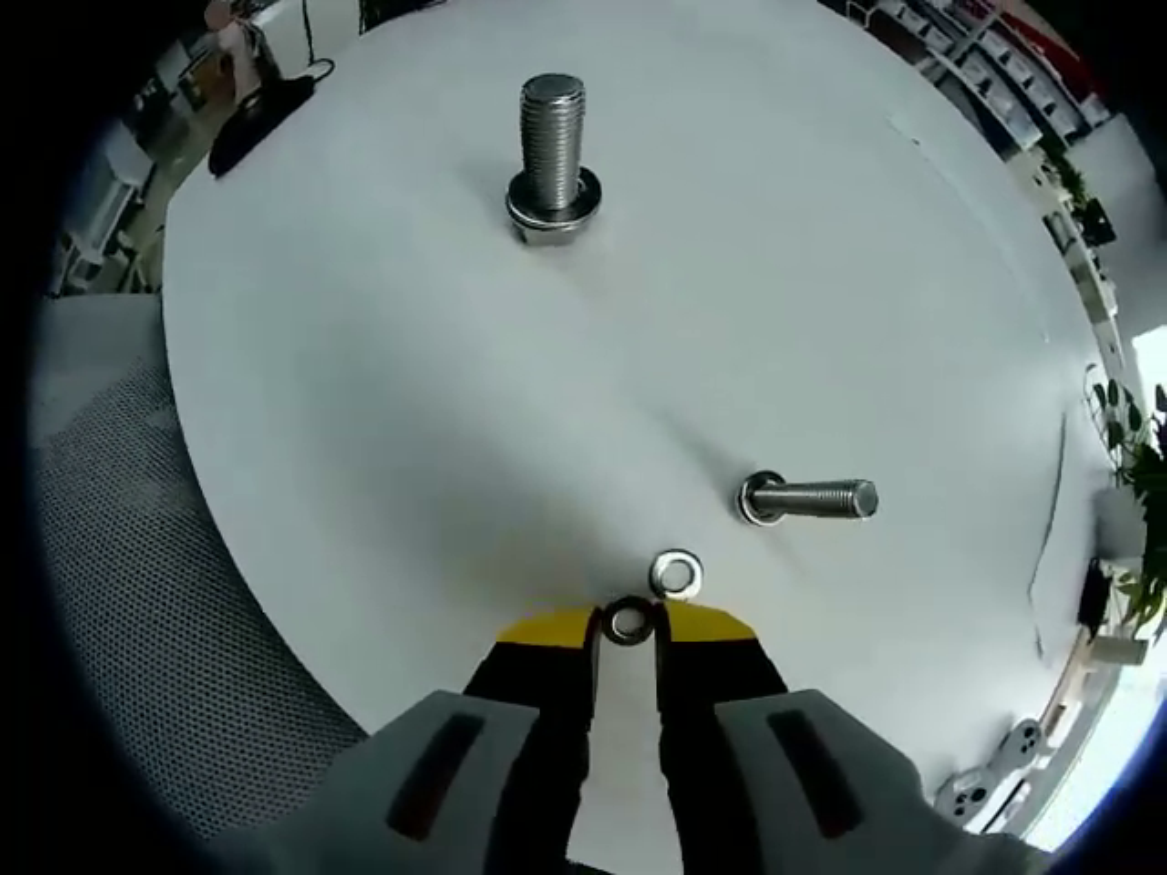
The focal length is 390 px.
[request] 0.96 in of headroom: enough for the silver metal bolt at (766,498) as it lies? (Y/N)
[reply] N
